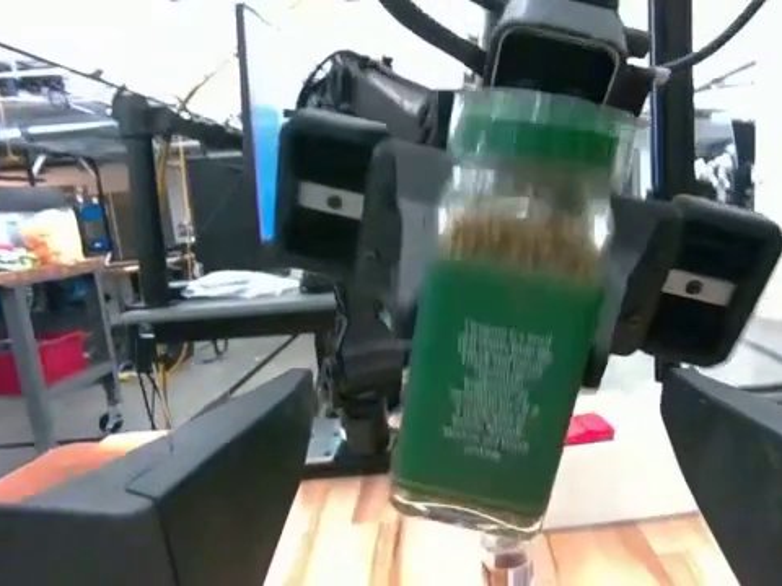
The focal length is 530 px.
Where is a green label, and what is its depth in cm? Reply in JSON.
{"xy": [505, 319], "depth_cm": 12.1}
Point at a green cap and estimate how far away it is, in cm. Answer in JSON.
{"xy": [515, 122], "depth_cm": 11.6}
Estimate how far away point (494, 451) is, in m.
0.130
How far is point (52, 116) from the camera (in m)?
4.326
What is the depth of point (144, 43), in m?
3.770
